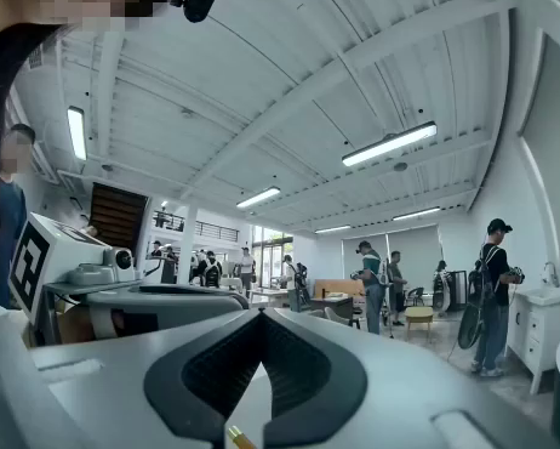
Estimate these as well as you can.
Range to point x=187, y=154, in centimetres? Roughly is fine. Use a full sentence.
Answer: From the lens, point x=187, y=154 is about 265 cm away.
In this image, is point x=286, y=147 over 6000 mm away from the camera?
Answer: no
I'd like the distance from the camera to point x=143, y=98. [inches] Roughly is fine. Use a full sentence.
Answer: The z-distance from the camera to point x=143, y=98 is 60 in.
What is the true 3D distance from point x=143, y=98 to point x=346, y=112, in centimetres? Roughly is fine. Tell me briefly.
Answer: Straight-line distance, point x=143, y=98 to point x=346, y=112: 238 cm.
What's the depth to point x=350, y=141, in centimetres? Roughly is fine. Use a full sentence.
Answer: Point x=350, y=141 sits 238 cm from the camera.
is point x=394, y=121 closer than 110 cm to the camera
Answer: no
